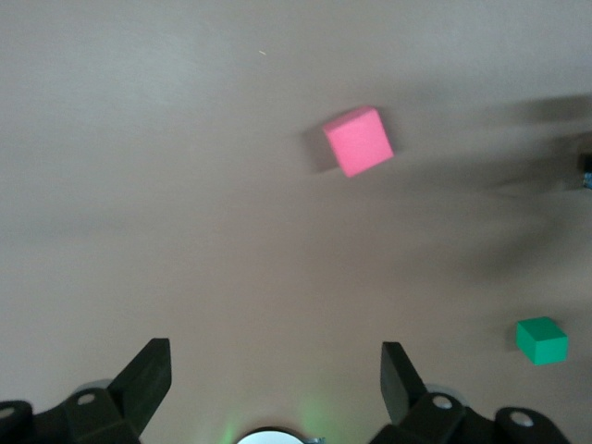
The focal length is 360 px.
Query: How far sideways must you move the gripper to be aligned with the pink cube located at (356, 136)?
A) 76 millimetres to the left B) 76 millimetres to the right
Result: B
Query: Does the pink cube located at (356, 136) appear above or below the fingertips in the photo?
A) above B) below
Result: A
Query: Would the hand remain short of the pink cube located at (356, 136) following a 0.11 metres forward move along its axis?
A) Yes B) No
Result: A
